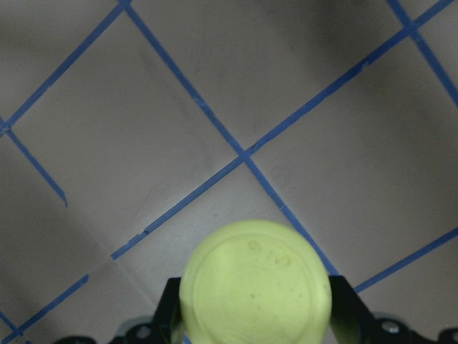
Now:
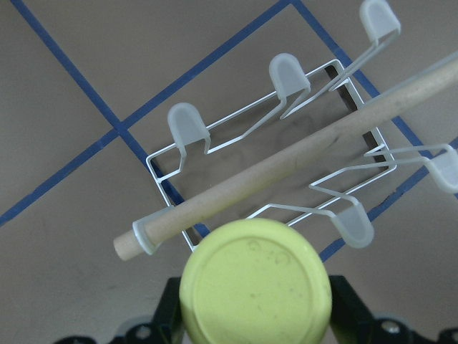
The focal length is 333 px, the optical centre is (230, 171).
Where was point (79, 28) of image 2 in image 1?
out of view
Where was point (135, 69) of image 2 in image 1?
out of view
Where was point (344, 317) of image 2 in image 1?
on the gripper
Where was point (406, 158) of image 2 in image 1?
out of view
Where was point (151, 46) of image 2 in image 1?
out of view
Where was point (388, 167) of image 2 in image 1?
out of view
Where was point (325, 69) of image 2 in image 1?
out of view
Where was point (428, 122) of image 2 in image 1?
out of view
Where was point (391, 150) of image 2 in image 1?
out of view
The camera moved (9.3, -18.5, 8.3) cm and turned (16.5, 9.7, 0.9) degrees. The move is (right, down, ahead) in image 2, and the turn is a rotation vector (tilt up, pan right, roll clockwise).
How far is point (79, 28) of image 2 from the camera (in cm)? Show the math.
Match in image 1: out of view, so can't triangulate
Depth by eye ≈ 34.6 cm
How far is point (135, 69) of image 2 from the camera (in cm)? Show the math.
Match in image 1: out of view, so can't triangulate
Depth by eye ≈ 34.7 cm
